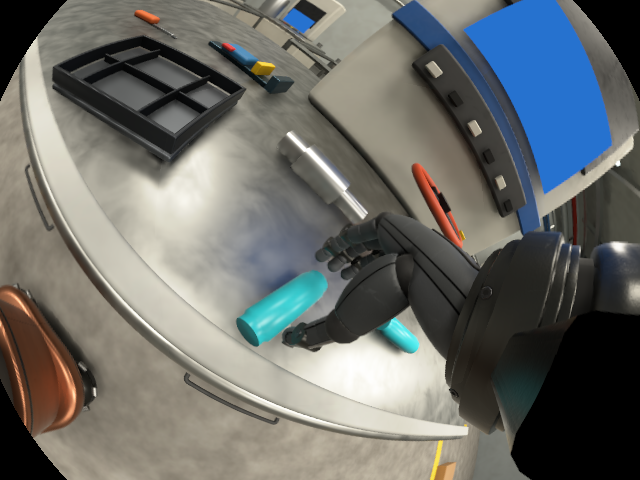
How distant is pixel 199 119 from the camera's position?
0.533 ft

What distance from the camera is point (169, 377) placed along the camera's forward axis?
580mm

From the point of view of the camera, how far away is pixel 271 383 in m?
0.125

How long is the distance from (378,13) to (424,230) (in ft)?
17.100

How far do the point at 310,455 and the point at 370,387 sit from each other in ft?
3.882

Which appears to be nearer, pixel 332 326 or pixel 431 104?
pixel 332 326

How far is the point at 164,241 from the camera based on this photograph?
133 mm

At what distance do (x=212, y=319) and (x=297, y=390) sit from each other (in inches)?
3.38

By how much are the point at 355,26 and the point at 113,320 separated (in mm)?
5411

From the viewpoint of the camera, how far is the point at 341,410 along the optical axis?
0.486 ft

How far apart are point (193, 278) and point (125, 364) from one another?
2.909 feet

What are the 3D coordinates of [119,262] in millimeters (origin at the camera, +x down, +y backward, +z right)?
(14, -89, -126)

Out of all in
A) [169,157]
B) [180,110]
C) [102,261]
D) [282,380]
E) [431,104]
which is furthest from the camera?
[431,104]

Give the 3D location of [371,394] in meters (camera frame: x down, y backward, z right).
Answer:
(0.189, -0.203, 0.063)

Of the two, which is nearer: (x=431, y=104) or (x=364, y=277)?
(x=364, y=277)

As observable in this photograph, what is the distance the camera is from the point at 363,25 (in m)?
2.612

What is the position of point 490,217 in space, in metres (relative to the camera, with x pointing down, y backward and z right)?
(-0.067, -0.480, 0.508)

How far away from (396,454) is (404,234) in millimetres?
2237

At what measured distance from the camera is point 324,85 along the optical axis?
16.60 inches

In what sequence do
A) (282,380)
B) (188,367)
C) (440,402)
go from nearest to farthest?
(188,367)
(282,380)
(440,402)

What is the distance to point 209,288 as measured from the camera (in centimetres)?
14.6

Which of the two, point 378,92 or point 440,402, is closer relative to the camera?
point 440,402

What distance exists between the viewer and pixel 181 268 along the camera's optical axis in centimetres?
13.6
